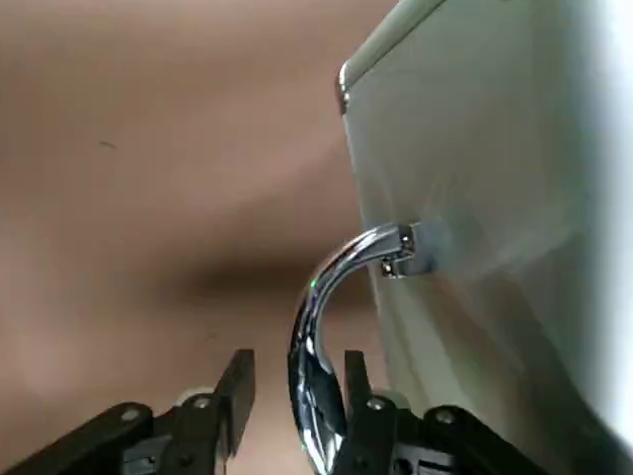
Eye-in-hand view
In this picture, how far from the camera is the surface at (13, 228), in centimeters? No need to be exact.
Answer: ~38 cm
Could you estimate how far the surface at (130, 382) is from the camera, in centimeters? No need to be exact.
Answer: ~40 cm
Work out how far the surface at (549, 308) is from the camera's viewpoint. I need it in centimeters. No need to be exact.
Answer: ~9 cm
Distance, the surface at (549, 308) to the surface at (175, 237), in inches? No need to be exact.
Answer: ~13 in
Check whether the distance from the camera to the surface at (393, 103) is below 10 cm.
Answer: nope
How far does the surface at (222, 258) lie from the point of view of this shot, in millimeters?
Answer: ~365 mm
